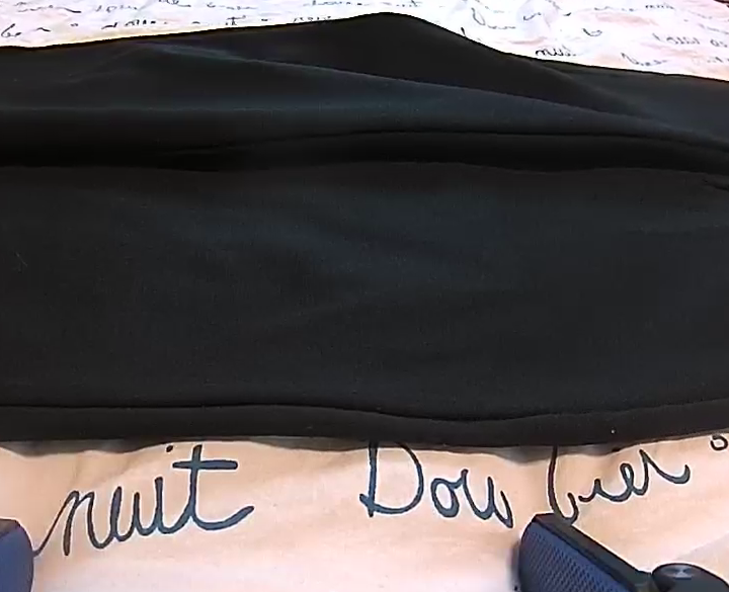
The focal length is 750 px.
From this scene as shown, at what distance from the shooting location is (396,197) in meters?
0.25

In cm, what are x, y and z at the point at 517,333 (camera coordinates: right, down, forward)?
(3.9, 0.9, 18.9)

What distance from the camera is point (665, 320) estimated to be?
199 mm

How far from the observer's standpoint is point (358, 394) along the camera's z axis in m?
0.16

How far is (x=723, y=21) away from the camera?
2.177 ft

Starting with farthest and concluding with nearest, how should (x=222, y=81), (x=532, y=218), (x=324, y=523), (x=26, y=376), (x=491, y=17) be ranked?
1. (x=491, y=17)
2. (x=222, y=81)
3. (x=532, y=218)
4. (x=26, y=376)
5. (x=324, y=523)

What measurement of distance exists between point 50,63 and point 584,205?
0.26 m

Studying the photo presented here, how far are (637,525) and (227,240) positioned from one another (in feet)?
0.45

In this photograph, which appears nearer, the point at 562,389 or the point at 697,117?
the point at 562,389

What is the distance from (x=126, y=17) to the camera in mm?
463

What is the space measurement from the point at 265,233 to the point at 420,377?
0.247ft

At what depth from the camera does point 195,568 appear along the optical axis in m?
0.13

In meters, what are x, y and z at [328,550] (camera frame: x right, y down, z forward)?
(-0.006, 0.047, 0.134)

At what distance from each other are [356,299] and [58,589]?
0.11m

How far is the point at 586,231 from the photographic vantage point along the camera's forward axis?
0.24m

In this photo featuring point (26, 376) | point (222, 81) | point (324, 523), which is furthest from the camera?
point (222, 81)

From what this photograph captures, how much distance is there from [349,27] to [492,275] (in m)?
0.18

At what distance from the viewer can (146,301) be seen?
18.9 cm

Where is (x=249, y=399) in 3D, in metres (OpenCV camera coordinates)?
(-0.025, 0.022, 0.161)

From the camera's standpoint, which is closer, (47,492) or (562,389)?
(47,492)

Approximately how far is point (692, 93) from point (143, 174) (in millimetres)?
289

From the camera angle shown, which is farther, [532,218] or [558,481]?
[532,218]

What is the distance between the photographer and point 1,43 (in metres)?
0.42
